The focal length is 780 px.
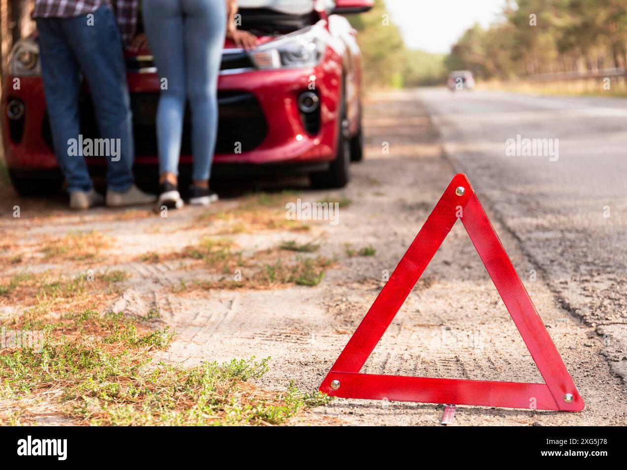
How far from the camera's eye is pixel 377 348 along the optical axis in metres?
2.79

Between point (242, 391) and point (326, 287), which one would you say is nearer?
point (242, 391)

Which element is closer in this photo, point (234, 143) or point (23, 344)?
point (23, 344)

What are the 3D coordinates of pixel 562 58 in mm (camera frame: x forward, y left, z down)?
(64658, -20757, -14678)

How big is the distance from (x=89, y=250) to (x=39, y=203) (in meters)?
1.90

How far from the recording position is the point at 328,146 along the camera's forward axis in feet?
19.0

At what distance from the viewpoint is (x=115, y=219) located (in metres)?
5.39

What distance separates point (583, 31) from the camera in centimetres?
4402

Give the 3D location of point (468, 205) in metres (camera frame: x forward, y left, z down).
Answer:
(2.31, -0.46, -0.09)

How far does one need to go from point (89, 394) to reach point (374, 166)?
6167 millimetres

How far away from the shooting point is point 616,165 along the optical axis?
7454mm

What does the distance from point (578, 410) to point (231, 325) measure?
1381mm

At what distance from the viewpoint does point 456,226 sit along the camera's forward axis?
4880 mm

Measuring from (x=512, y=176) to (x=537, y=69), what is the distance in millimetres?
74646

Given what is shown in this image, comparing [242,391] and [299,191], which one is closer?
[242,391]

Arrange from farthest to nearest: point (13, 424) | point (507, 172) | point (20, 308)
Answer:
point (507, 172)
point (20, 308)
point (13, 424)

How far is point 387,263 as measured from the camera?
4.01 metres

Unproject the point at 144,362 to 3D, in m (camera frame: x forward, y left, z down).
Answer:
(2.56, 0.56, 0.42)

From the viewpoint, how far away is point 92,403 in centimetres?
221

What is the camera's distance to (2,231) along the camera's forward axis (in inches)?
200

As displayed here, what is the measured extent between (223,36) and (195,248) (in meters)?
1.85

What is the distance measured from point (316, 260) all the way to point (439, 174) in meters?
3.59

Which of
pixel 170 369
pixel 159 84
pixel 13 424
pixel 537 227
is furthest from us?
pixel 159 84
